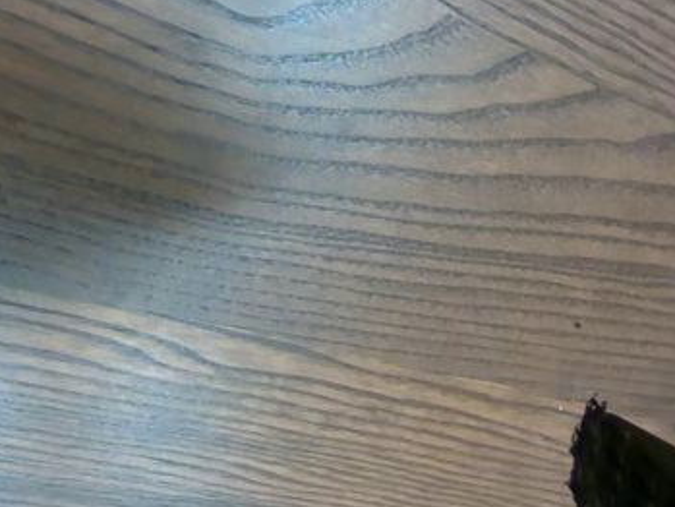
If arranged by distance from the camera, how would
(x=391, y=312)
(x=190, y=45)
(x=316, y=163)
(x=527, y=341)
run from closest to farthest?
1. (x=190, y=45)
2. (x=316, y=163)
3. (x=391, y=312)
4. (x=527, y=341)

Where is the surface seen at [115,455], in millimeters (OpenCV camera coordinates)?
(-79, 71, 219)

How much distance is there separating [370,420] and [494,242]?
0.084m

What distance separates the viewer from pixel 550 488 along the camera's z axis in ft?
1.012

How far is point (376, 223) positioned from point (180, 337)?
0.076 m

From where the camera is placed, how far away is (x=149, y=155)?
178mm

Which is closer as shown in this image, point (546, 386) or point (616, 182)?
point (616, 182)

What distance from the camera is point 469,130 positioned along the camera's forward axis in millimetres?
211

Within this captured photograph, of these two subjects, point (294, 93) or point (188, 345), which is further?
point (188, 345)

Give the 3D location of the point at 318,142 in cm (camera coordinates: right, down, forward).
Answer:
(-0.6, -3.5, 19.5)

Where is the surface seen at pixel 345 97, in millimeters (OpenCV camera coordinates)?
(2, -48, 191)

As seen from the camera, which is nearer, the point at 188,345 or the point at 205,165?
the point at 205,165

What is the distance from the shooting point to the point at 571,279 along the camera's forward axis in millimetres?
256

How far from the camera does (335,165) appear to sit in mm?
200

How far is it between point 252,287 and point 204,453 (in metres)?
0.069

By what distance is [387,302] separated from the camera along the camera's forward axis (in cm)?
23.0

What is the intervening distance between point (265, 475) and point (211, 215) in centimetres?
11.1

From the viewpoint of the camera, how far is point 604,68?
0.718 feet

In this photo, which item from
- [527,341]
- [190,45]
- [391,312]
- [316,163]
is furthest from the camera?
[527,341]

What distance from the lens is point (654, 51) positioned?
0.731ft

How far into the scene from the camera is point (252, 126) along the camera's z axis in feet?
0.608

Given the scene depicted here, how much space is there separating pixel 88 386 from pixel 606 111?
20.1 centimetres

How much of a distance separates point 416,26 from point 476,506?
0.214 m
